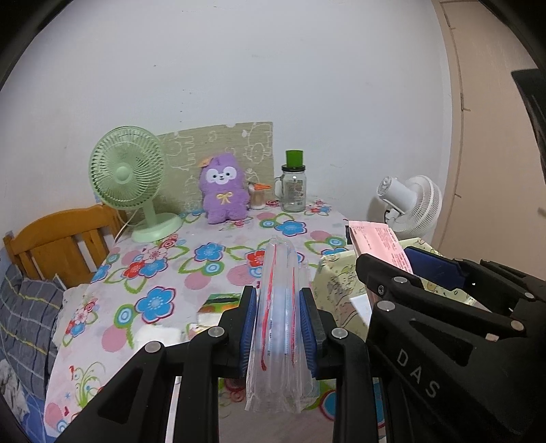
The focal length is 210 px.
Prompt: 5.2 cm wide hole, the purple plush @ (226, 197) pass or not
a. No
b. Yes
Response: a.

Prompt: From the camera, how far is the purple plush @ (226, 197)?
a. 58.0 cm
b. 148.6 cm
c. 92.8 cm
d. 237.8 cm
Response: a.

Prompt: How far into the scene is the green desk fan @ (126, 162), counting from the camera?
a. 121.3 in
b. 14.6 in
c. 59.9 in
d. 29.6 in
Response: b.

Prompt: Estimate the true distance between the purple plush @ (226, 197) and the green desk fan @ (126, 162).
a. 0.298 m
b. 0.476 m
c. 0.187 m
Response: a.

